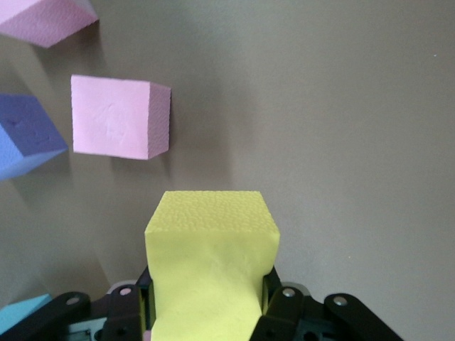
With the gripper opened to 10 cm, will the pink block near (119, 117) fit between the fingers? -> Yes
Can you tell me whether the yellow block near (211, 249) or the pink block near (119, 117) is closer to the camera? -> Should be the yellow block.
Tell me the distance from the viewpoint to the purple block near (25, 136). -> Maybe 23.9 cm.
